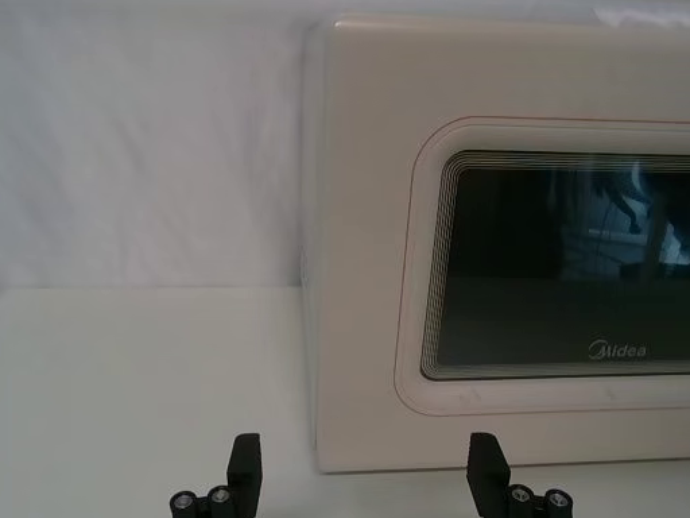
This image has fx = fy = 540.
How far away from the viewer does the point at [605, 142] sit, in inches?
9.7in

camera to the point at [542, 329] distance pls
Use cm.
28.9cm

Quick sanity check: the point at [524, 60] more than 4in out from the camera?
yes

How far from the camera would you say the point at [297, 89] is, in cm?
50.2cm

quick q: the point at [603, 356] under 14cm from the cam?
no

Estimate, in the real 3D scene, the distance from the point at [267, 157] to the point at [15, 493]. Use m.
0.345m

